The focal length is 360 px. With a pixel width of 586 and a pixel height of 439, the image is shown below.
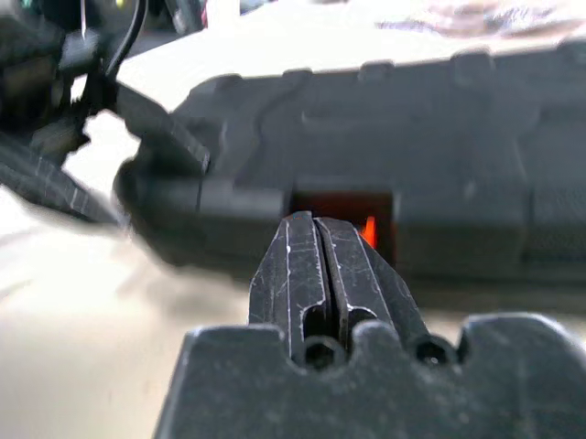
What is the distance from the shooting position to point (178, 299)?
179 millimetres

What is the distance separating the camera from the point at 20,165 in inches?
5.38

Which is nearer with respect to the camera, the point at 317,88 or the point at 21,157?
the point at 21,157

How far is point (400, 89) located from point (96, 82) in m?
0.15

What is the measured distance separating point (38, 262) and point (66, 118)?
0.315 feet

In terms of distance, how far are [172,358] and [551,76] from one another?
0.684 feet

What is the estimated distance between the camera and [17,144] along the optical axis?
0.468ft

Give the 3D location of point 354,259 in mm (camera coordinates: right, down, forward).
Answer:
(13, 8, 72)

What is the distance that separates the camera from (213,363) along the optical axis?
4.6 cm

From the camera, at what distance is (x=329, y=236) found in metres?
0.08

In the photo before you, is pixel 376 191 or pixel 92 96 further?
pixel 92 96

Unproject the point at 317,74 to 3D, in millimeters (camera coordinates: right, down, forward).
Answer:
(17, -83, 209)

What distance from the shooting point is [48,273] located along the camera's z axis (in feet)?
0.69

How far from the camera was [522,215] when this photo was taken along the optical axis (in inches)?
4.40

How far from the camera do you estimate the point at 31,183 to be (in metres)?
0.14

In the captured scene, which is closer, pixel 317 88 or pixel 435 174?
pixel 435 174

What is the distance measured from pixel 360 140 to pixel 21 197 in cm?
13.6
